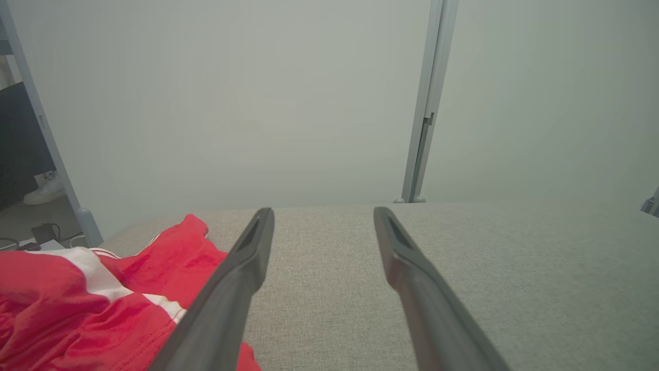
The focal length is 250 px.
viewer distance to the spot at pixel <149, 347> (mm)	164
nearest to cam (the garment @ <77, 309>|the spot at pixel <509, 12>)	garment @ <77, 309>
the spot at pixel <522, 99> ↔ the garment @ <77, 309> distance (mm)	975
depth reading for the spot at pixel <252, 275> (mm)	79
